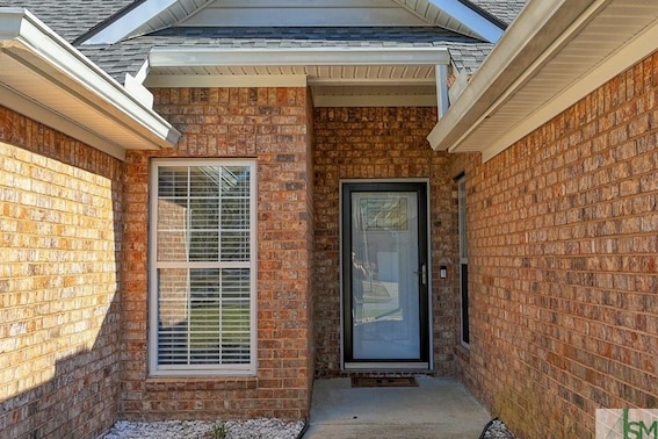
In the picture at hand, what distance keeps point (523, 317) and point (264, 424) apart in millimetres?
2331

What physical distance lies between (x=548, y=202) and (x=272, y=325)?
2.62 meters

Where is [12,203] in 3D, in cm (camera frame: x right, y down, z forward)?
(-185, -9, 373)

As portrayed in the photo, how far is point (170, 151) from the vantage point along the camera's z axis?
5.57 m

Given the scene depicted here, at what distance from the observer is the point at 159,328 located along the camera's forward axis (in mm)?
5628

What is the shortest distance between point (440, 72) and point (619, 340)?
2905 millimetres

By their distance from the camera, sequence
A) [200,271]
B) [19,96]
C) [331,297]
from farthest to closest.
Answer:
1. [331,297]
2. [200,271]
3. [19,96]

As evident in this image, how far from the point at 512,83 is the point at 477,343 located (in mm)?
3160

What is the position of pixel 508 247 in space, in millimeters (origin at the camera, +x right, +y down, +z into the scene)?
(1438, 227, 5003)

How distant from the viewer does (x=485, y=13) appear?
5.60 m

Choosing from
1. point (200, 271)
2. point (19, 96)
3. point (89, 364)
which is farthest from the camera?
point (200, 271)

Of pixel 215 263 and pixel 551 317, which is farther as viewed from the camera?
pixel 215 263

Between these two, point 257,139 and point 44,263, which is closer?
point 44,263

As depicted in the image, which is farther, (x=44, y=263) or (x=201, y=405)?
(x=201, y=405)

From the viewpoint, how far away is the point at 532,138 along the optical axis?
14.4ft

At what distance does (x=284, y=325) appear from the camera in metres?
5.52

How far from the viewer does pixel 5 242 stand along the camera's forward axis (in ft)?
11.9

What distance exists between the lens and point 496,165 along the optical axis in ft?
17.6

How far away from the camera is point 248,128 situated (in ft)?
18.4

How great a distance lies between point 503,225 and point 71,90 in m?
3.38

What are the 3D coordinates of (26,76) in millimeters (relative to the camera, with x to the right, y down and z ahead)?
(-1616, -766, 3389)

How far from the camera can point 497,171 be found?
5.34 metres

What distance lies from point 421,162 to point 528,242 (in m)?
2.84
